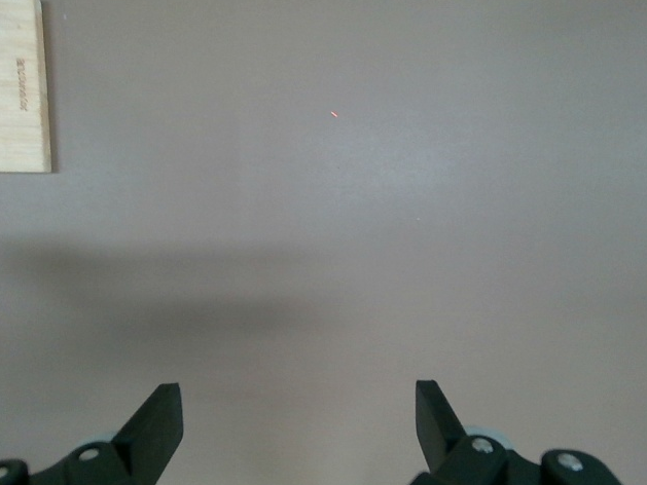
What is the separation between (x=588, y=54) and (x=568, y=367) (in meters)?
0.46

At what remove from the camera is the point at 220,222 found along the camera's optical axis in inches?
23.12

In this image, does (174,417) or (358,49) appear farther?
(358,49)

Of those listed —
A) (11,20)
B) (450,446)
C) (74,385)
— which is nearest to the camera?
(450,446)

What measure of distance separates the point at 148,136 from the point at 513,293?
1.928 feet

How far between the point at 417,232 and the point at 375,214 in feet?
0.22

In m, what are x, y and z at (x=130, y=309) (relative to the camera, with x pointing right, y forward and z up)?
(-0.294, 0.603, -0.102)

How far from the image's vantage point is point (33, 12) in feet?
1.79

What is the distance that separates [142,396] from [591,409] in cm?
70.5

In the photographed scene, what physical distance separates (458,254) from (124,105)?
531mm

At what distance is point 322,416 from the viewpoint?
0.62m

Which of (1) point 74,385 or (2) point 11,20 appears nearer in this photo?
(2) point 11,20

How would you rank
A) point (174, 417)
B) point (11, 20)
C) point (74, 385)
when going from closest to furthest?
point (174, 417)
point (11, 20)
point (74, 385)

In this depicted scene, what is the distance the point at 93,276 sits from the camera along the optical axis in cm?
59.7

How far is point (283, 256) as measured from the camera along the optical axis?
0.59 m

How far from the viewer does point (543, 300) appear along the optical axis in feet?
1.96

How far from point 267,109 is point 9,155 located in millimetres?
374

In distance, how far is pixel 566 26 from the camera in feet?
1.81

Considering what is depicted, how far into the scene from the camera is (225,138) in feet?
1.88

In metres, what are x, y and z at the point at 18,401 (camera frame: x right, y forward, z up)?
(-0.478, 0.619, -0.249)

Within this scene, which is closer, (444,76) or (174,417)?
(174,417)

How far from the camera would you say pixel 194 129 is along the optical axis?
1.877 feet

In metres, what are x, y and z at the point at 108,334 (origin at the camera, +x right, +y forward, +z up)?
(-0.330, 0.607, -0.141)
